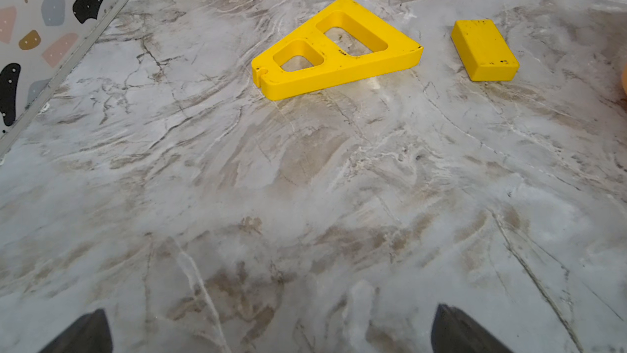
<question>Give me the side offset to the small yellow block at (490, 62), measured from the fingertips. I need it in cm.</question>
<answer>Right by 16.4 centimeters.</answer>
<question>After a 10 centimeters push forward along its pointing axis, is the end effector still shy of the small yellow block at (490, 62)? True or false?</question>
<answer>True.</answer>
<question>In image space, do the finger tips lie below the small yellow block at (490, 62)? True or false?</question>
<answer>True.</answer>
